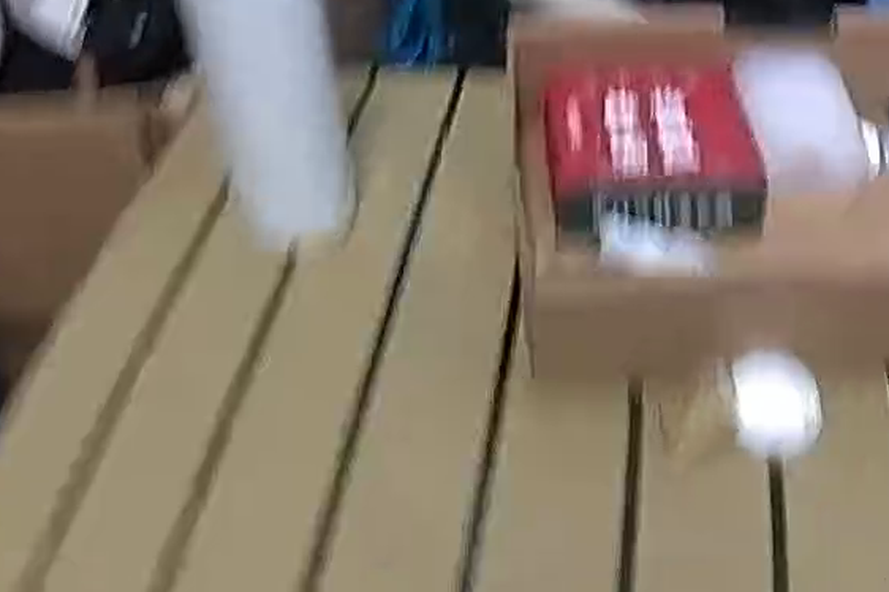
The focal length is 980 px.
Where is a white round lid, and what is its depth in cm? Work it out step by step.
Location: (772, 404)
Opposite edges: (769, 352), (781, 463)
Size in pixels = √((781 − 769)² + (463 − 352)²) = 112 px
Actual size ≈ 4.6 cm
Distance from the camera = focal length × actual size / size in pixels = 980 × 4.6 / 112 = 40.2 cm
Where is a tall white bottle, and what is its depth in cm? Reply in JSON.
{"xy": [252, 38], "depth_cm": 41.1}
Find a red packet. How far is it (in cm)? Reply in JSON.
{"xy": [650, 132], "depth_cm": 48.1}
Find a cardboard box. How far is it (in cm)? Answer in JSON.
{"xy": [839, 287], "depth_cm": 36.4}
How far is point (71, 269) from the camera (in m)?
0.691
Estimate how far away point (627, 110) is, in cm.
49.6
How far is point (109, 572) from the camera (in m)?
0.368
